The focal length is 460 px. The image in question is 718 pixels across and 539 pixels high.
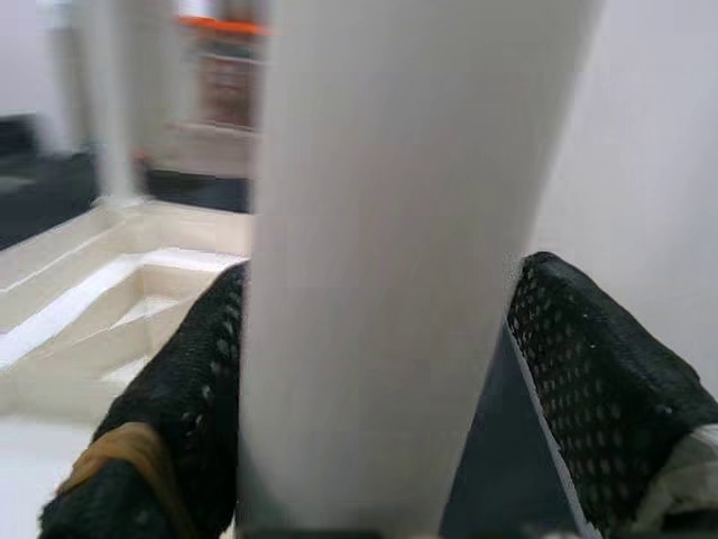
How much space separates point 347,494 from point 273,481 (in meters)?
0.01

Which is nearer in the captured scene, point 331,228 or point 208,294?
point 331,228

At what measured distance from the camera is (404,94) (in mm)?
55

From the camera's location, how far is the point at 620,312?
2.65 inches

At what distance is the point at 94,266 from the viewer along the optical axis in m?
0.44

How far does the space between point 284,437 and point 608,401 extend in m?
0.04

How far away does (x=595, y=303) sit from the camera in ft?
0.23

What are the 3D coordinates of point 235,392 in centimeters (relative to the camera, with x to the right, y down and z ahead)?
(-1.7, 1.8, 6.3)

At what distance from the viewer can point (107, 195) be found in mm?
506

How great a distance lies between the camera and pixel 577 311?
7.0cm

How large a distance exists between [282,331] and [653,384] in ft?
0.15

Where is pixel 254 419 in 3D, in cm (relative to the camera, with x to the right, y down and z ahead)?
(-1.4, 2.0, 6.1)

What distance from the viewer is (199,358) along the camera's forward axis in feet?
0.20

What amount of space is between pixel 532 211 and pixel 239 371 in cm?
4.6

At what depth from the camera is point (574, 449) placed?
0.07 metres

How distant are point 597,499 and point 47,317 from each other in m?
0.42

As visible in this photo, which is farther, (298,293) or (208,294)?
(208,294)

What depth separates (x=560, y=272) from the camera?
78mm

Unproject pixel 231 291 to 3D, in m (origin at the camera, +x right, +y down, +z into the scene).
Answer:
(-0.020, 0.004, 0.074)
